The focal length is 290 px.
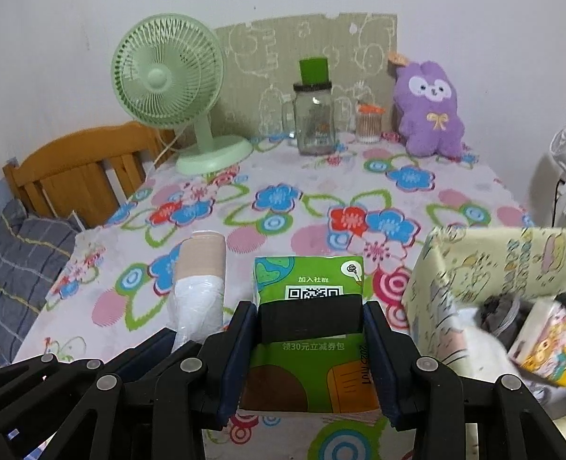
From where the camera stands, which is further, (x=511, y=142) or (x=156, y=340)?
(x=511, y=142)

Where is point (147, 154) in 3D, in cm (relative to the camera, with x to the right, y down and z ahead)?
(-38.6, -21.2, 74.0)

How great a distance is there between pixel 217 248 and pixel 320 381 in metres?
0.101

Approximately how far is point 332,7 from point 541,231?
22.46 inches

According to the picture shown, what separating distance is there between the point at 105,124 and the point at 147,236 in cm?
53.5

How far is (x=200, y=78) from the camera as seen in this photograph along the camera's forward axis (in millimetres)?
414

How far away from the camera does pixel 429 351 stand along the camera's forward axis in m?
0.149

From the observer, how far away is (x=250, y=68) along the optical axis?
582 millimetres

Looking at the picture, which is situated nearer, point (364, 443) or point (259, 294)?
point (259, 294)

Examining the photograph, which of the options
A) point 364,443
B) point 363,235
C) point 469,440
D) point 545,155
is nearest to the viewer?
point 469,440

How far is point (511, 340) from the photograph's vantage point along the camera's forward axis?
158 millimetres

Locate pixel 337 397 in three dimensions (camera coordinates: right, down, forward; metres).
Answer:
(0.018, 0.058, 0.088)

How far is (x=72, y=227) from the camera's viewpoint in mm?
824

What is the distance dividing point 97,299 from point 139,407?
324 mm

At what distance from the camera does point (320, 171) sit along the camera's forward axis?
1.605ft

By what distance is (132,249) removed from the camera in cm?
38.6

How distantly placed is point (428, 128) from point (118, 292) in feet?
1.847

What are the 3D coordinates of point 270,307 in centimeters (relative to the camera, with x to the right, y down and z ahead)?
(-0.5, 3.1, 11.4)

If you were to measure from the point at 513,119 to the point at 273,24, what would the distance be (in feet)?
2.038

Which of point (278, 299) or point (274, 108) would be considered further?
point (274, 108)

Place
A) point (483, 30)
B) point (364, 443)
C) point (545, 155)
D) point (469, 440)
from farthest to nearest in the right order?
point (545, 155)
point (483, 30)
point (364, 443)
point (469, 440)

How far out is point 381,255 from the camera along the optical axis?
12.11 inches

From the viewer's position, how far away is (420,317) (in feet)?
0.588
